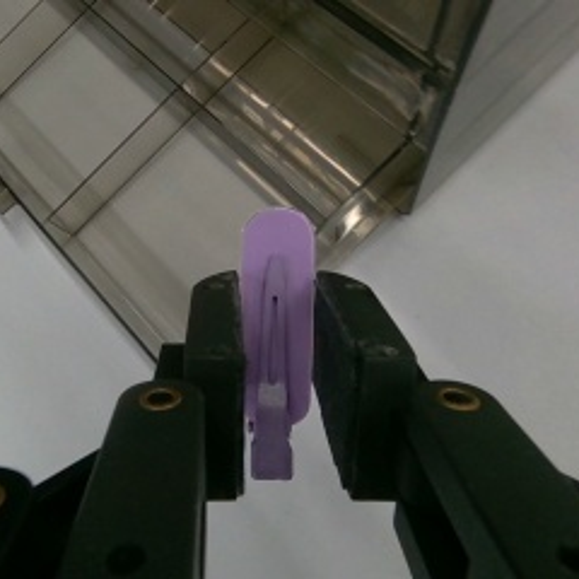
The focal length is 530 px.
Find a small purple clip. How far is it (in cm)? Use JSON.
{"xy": [276, 317], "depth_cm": 9.2}
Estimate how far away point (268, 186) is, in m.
0.18
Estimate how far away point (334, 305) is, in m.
0.09
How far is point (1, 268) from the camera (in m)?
0.20
